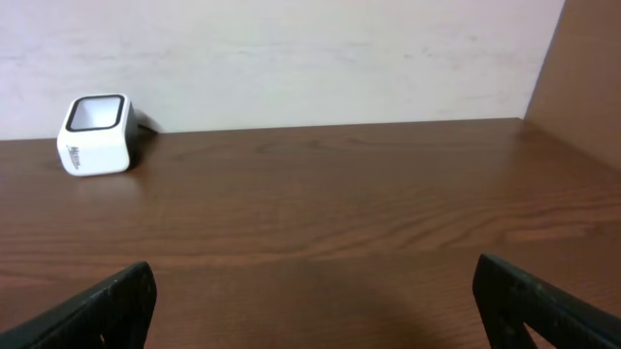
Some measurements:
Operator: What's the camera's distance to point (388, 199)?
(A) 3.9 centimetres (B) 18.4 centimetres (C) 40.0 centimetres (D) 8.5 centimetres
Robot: (C)
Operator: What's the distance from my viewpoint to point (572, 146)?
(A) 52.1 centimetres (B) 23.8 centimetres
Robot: (A)
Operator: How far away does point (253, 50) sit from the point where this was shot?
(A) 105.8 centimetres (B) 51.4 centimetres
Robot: (B)
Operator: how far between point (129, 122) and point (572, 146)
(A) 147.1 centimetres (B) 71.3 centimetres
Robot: (B)
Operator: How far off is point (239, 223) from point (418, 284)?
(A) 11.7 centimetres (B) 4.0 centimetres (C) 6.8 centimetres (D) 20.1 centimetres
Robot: (D)
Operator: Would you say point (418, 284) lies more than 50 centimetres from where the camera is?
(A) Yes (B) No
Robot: (B)
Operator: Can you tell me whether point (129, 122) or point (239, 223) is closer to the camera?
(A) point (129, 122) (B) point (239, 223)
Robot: (B)
